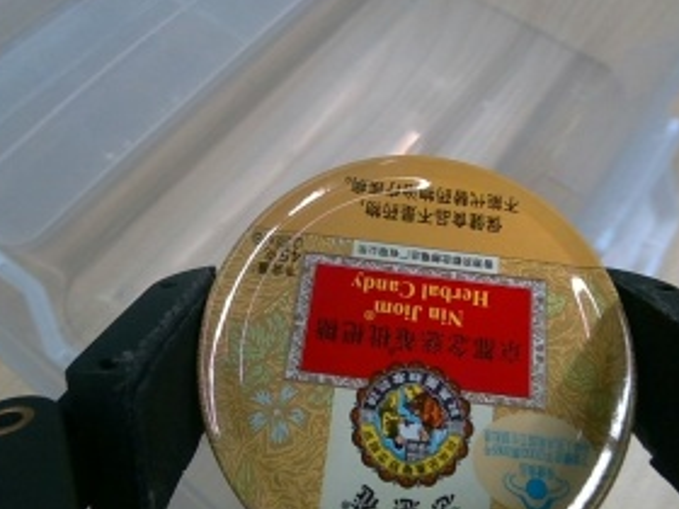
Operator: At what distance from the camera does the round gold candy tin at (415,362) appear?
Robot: 7.5cm.
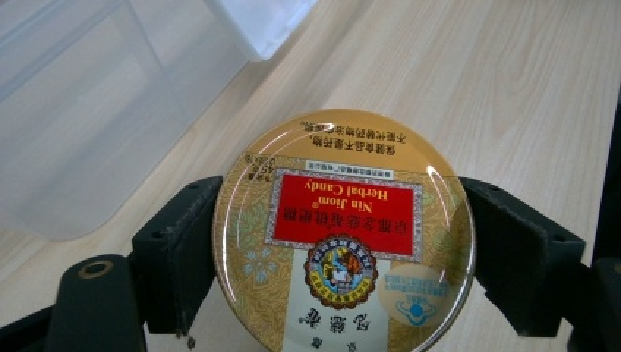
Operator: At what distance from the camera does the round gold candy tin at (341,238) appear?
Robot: 7.5cm.
